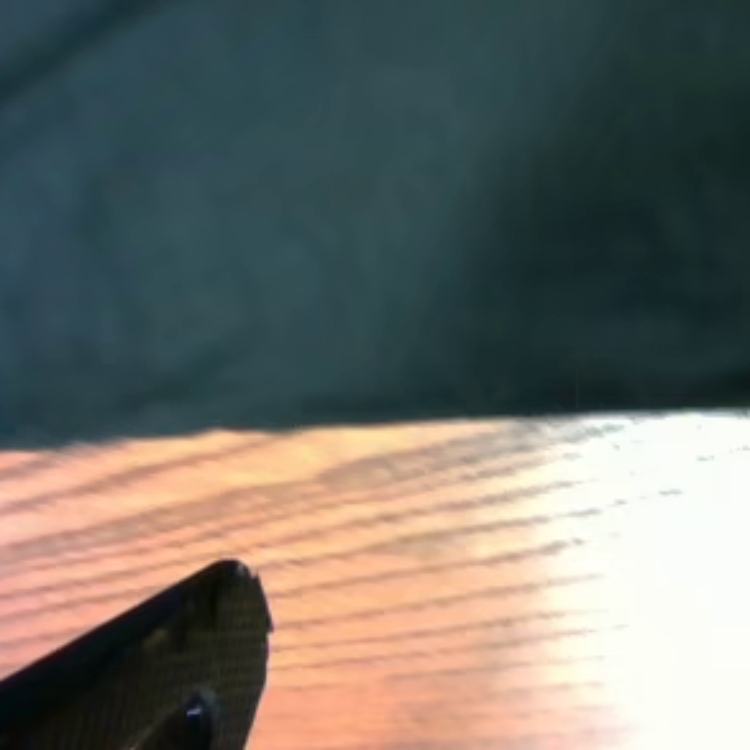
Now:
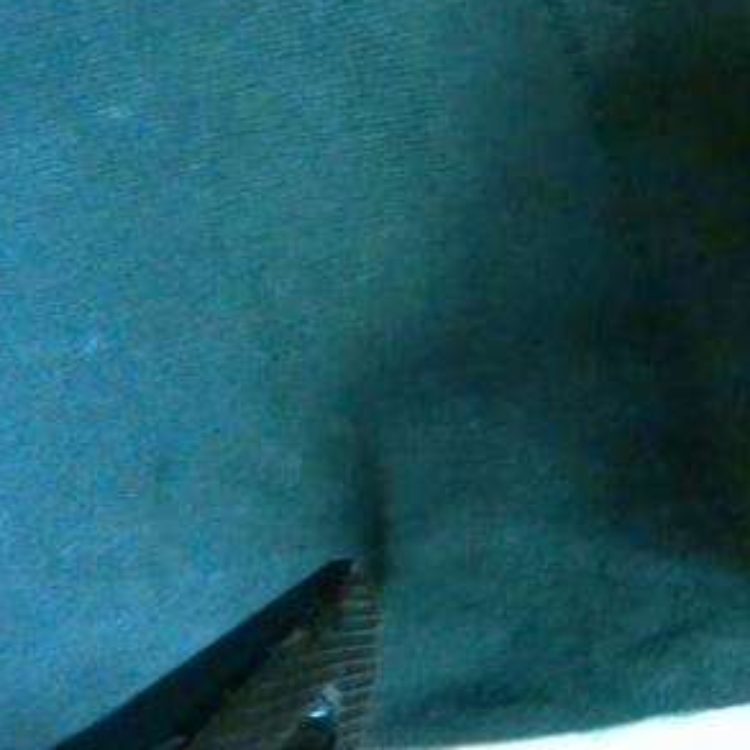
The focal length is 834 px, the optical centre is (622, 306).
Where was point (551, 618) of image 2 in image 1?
out of view
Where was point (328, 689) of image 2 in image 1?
on the gripper
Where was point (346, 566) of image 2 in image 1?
on the gripper
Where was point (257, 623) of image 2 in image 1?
on the gripper
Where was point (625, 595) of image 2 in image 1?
out of view
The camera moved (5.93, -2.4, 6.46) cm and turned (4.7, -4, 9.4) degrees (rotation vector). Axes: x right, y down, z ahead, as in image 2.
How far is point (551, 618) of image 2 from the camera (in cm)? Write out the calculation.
In image 1: out of view, so can't triangulate
Depth by eye ≈ 10.1 cm
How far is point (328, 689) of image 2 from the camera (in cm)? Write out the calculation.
In image 1: it moves with the camera, so can't triangulate
Depth by eye ≈ 8.2 cm
